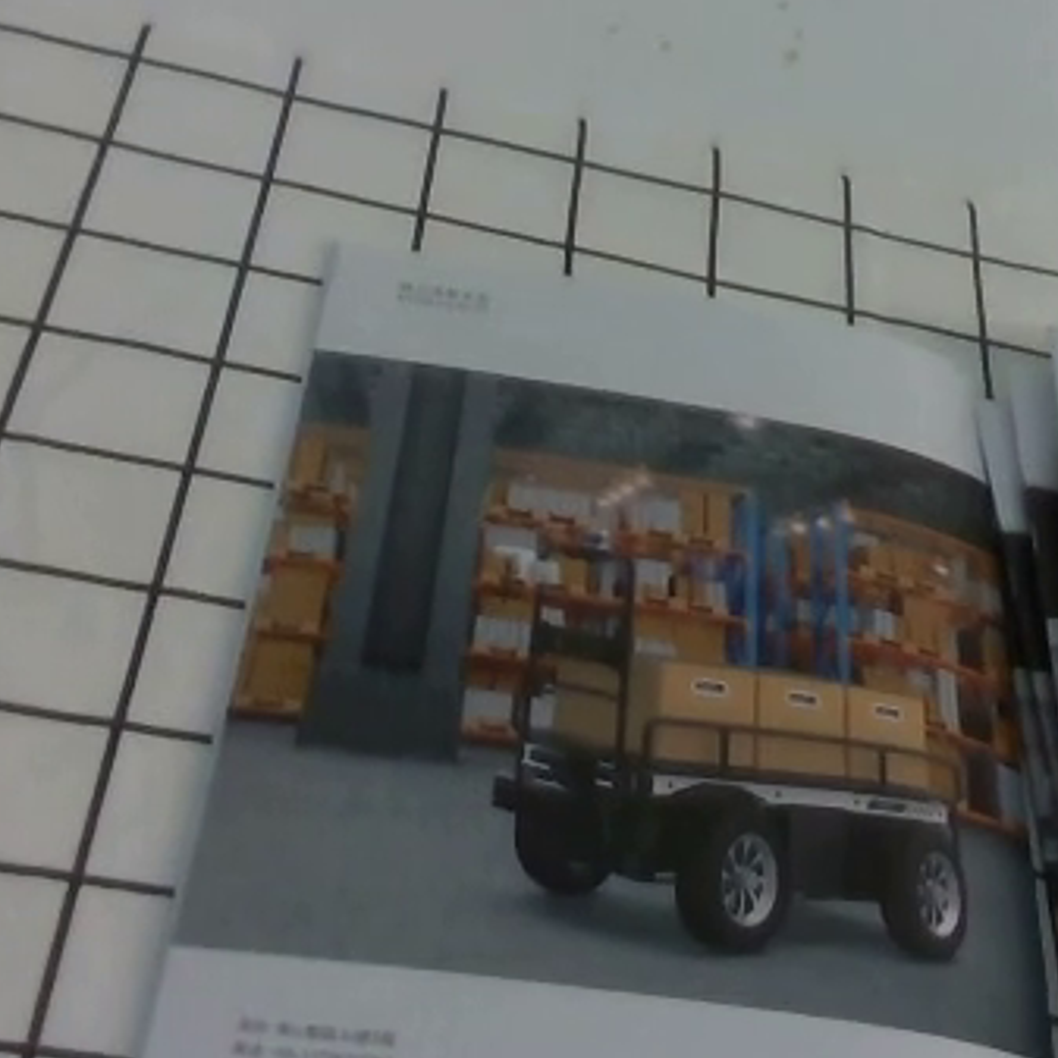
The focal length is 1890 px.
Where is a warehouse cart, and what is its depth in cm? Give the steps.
Position in the image: (632, 792)
Edge pixels: (515, 713), (958, 863)
Apparent span = √((958 - 515)² + (863 - 713)²) = 468 px
Actual span ≈ 11.9 cm
Distance = focal length × actual span / apparent span = 1890 × 11.9 / 468 = 48.1 cm
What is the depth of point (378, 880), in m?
0.44
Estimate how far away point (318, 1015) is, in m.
0.41
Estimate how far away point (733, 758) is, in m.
0.48
